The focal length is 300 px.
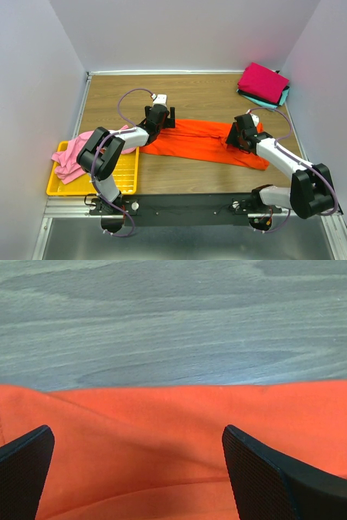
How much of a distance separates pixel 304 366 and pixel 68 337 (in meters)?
0.168

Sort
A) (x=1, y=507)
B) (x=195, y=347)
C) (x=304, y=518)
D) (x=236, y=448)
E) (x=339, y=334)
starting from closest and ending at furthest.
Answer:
(x=304, y=518) < (x=1, y=507) < (x=236, y=448) < (x=195, y=347) < (x=339, y=334)

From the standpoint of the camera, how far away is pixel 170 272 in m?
0.220

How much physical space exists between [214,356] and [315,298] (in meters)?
0.094

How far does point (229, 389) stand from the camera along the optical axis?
21.0 cm

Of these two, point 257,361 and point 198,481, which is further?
point 257,361

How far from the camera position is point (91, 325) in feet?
0.666

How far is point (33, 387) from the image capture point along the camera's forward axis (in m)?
0.189

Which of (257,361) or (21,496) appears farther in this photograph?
(257,361)

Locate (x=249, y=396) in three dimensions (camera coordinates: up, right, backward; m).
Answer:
(-0.004, 0.052, -0.210)

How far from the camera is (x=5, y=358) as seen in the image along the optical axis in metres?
0.189

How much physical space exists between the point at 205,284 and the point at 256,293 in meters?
0.038

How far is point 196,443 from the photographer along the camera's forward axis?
0.196 m

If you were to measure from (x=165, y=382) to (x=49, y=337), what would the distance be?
8.3 centimetres

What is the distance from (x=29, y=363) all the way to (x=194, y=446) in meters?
0.121

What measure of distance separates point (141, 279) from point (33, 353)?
9.1 centimetres

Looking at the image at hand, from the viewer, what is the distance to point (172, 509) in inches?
7.15

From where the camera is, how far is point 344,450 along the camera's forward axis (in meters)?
0.214

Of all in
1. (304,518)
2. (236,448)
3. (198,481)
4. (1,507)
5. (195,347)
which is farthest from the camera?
(195,347)

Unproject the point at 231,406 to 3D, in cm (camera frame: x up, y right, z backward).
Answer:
(-1.1, 3.8, -20.6)

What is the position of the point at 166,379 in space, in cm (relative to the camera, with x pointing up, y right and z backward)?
(0.7, -0.5, -20.6)

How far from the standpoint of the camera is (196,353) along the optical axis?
213 millimetres

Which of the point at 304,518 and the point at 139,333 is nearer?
the point at 304,518
